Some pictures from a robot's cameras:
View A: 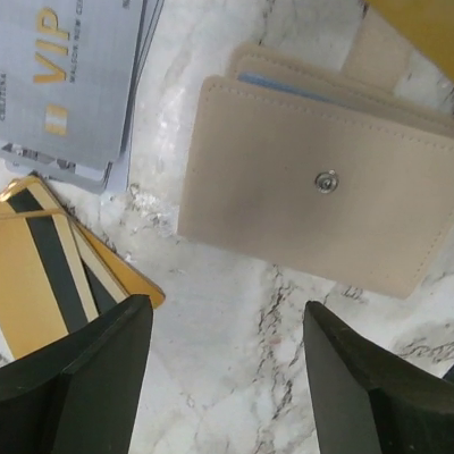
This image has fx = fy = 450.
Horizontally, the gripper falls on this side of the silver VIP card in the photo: right
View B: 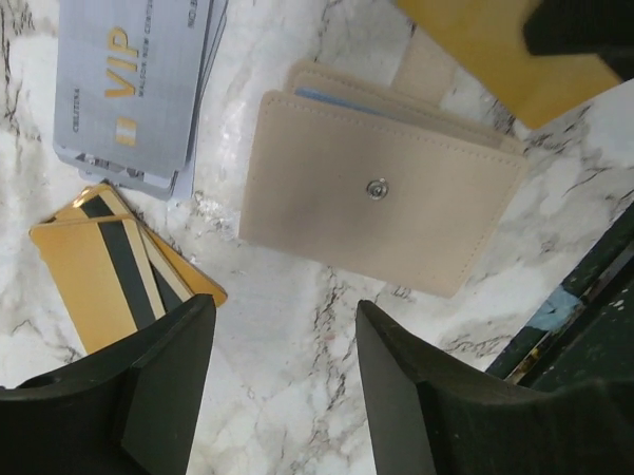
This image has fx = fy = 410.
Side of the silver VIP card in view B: left.
